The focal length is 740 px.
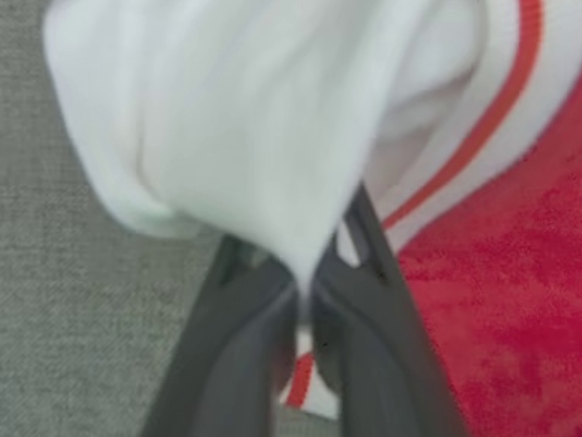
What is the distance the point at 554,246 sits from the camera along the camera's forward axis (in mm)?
150

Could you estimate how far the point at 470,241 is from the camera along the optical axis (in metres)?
0.148

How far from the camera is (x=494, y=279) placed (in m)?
0.149

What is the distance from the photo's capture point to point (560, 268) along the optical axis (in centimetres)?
15.0

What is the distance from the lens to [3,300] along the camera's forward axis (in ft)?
0.491
